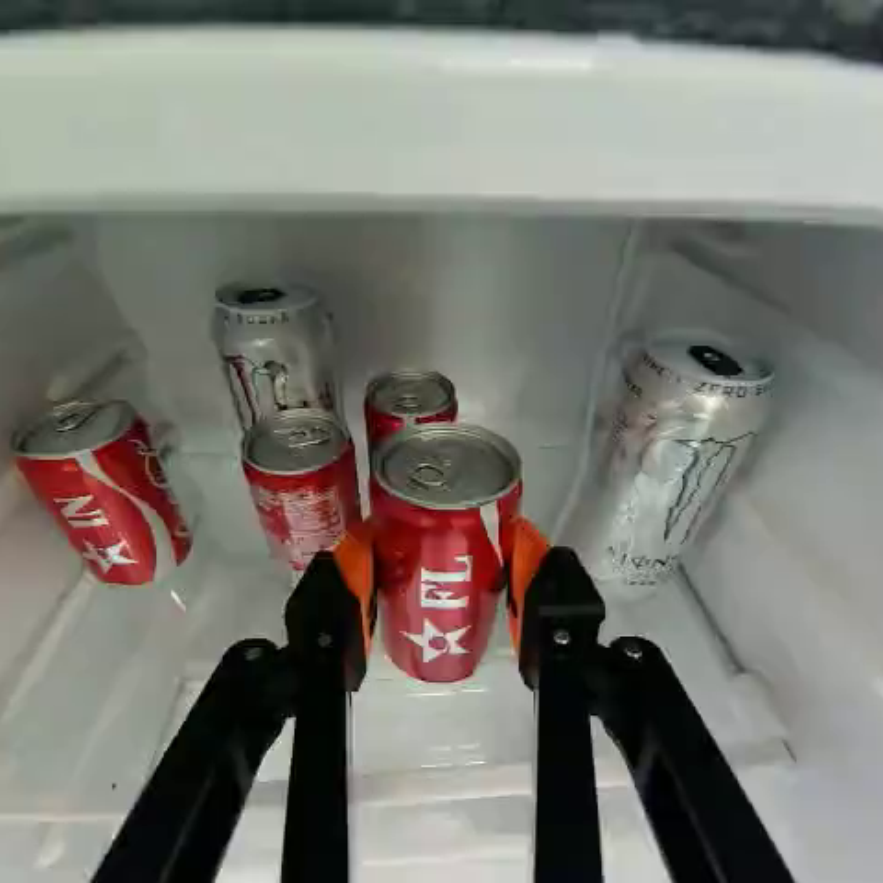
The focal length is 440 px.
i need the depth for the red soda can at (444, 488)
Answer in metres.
About 0.137 metres.
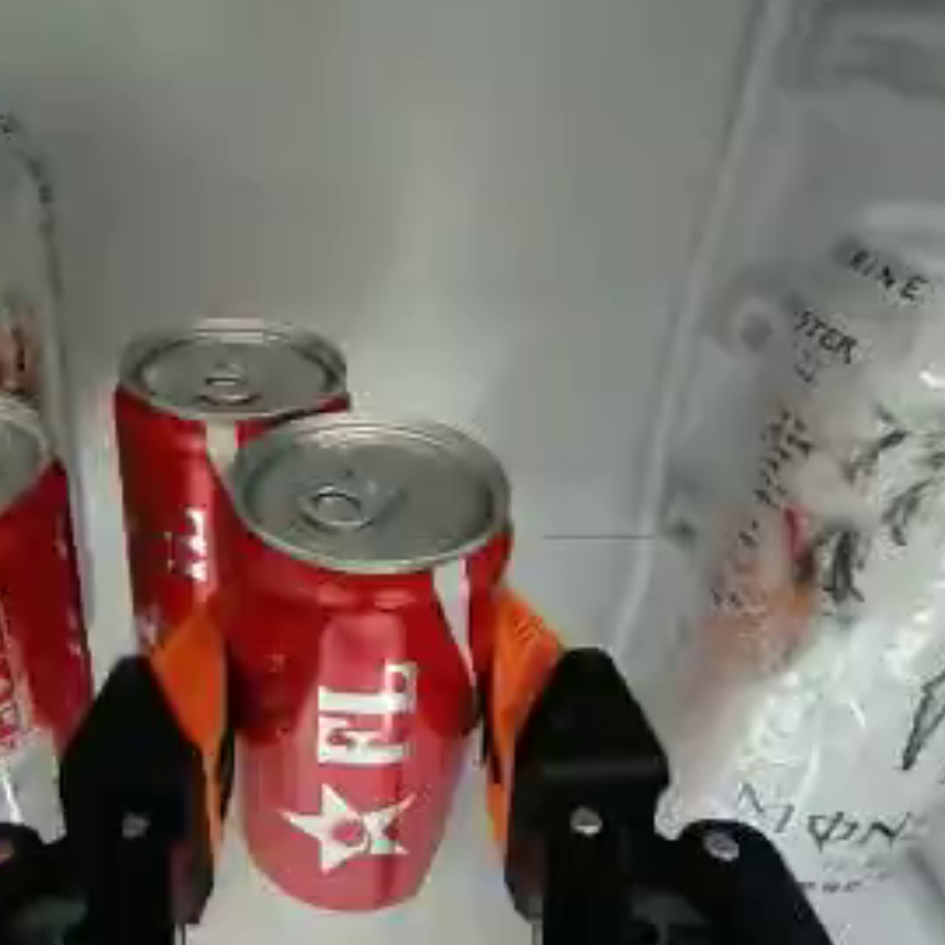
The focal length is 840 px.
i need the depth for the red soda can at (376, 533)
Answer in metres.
About 0.134 metres.
